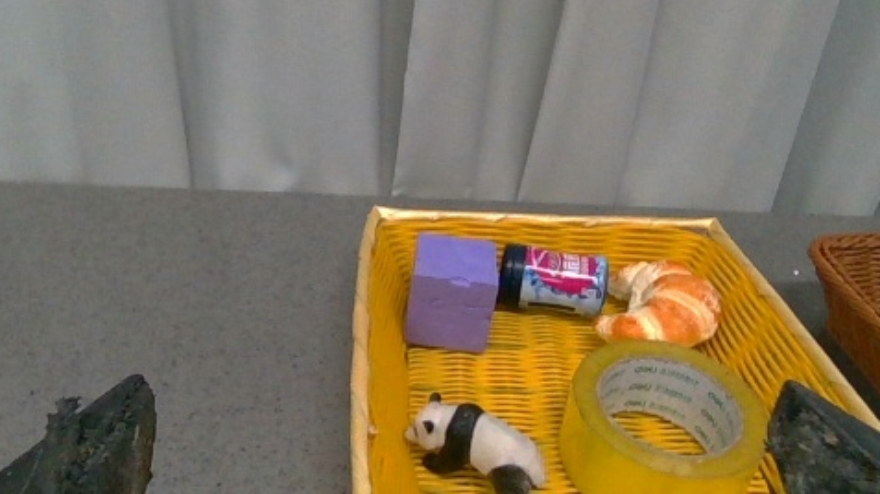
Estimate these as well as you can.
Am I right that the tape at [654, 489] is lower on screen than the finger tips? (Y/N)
Y.
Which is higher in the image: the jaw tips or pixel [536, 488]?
In the image, the jaw tips appear higher than pixel [536, 488].
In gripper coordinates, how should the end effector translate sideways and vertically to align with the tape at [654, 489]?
In the gripper's own frame, pointing the fingers straight at the tape at [654, 489] calls for a shift of 13.2 cm to the right and 23.2 cm down.
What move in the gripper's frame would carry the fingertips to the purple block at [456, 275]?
Shift 3.6 cm to the right, 18.6 cm down and 35.1 cm forward.
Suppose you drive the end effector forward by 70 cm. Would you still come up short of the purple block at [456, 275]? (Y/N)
N.
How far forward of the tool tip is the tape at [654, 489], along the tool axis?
20.2 cm.
